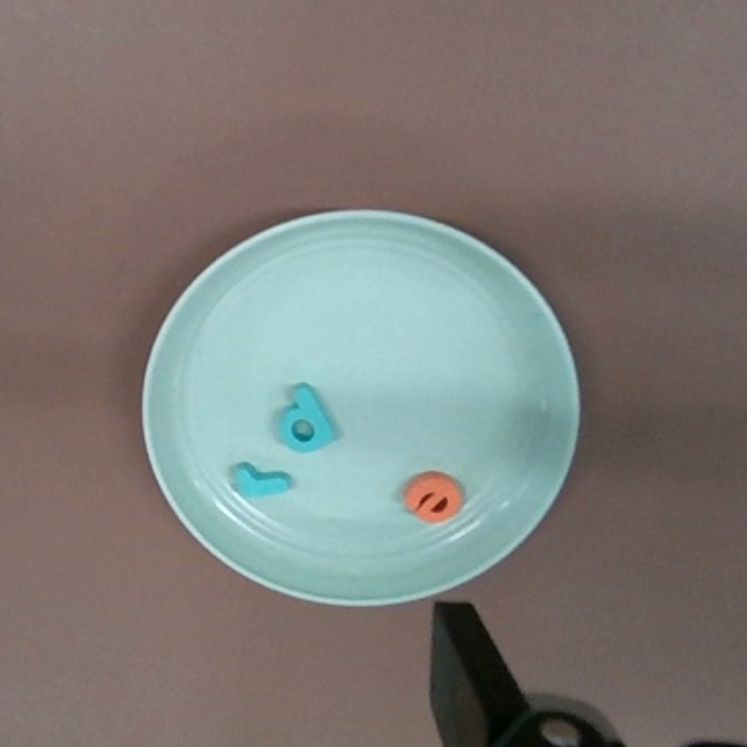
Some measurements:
How much further along its pointing direction must the tool tip go to reach the level of the green plate at (363, 406)?

0.218 m.

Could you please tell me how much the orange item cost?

I can't tell what the orange item cost from this photo.

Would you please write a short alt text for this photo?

Two teal letter-shaped pieces and a rounded orange one rest on a pale green plate on a brown surface.

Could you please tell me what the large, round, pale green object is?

A plate.

